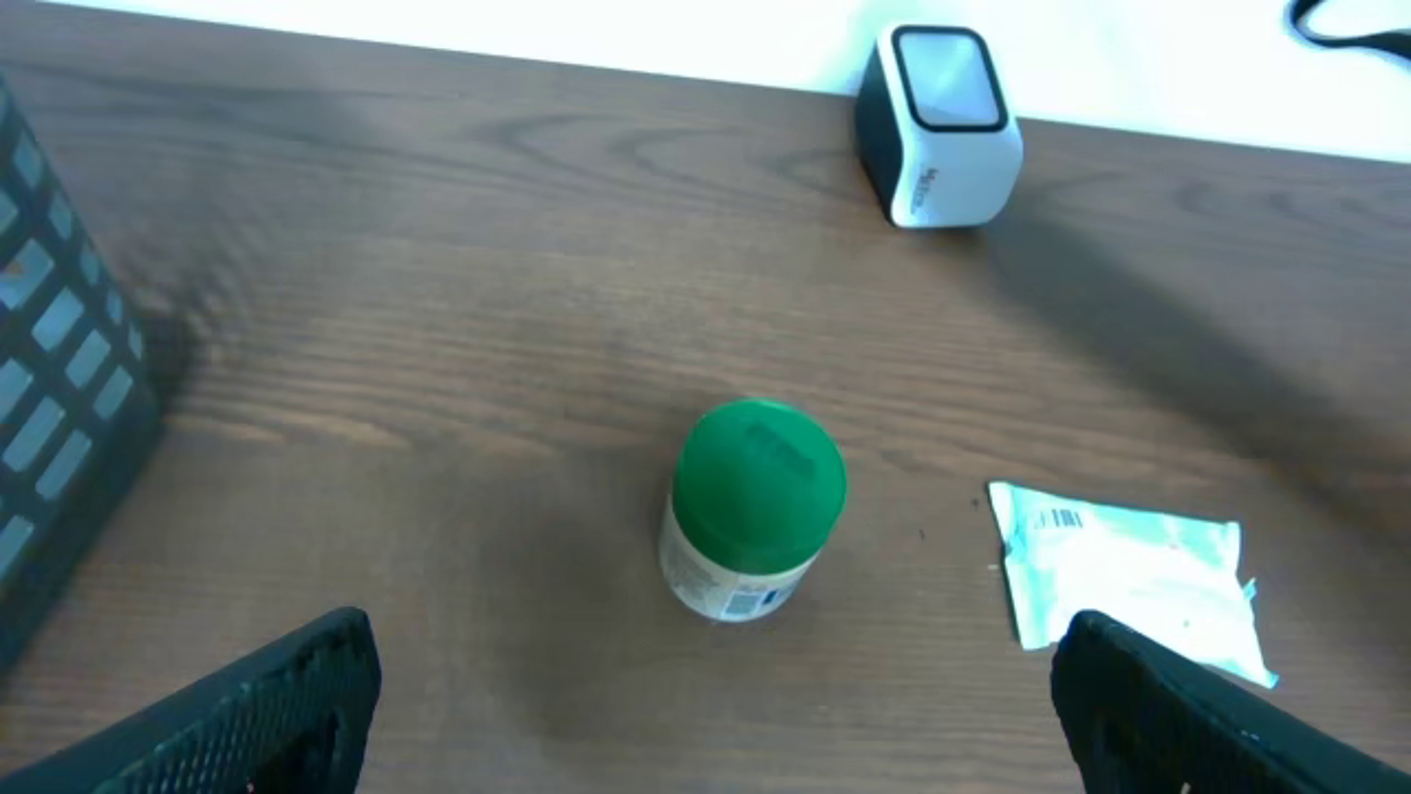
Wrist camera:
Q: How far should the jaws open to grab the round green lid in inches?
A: 2.4 inches
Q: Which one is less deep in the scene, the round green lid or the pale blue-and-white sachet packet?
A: The round green lid, by the look of it.
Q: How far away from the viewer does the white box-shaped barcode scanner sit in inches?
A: About 18.0 inches.
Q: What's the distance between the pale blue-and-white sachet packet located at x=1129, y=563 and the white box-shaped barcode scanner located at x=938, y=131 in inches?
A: It's about 11.1 inches.
